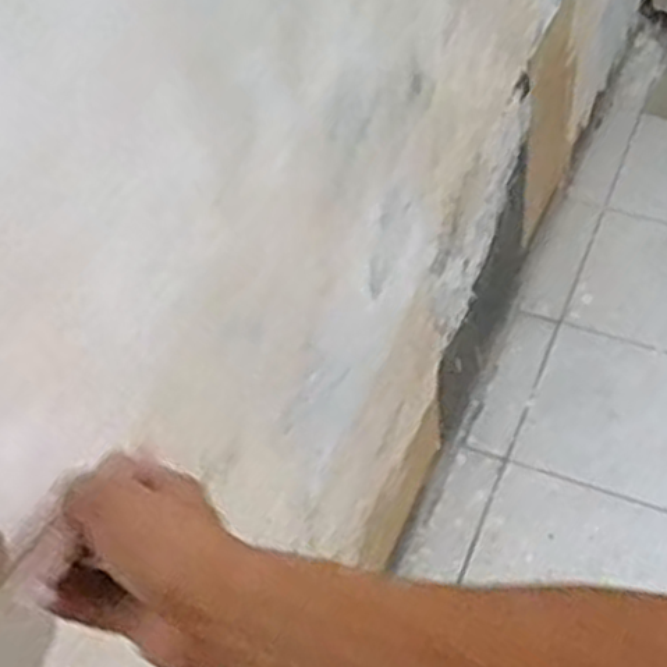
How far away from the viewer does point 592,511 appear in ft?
5.050

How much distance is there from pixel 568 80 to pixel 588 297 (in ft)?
1.246

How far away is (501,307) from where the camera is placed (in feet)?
5.731

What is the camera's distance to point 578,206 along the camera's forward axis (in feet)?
6.094

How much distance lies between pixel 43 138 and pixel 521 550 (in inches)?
45.02

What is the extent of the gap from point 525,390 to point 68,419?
3.804ft

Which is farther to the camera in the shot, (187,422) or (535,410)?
(535,410)

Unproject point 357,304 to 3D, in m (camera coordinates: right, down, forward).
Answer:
(0.024, -0.030, 1.031)

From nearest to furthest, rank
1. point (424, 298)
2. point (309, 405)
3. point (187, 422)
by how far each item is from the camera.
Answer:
point (187, 422)
point (309, 405)
point (424, 298)

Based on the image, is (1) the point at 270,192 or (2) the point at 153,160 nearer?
(2) the point at 153,160

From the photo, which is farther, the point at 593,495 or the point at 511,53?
the point at 593,495

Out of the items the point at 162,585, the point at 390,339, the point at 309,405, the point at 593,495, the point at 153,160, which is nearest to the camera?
the point at 162,585

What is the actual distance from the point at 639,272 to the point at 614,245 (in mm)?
69

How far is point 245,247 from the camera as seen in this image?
2.469 feet

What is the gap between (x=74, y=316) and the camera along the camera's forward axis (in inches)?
23.19

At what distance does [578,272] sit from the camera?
70.59 inches

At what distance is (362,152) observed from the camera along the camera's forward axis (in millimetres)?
914

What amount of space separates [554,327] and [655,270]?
0.231 metres

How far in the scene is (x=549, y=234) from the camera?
1.828 m

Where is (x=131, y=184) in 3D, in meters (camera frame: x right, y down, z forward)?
(-0.115, -0.086, 0.593)

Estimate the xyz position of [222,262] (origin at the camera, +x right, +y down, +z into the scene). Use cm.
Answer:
(-7.8, -5.1, 73.0)

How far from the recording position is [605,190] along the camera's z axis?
187.9 centimetres

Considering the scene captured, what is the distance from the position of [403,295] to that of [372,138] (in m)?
0.270
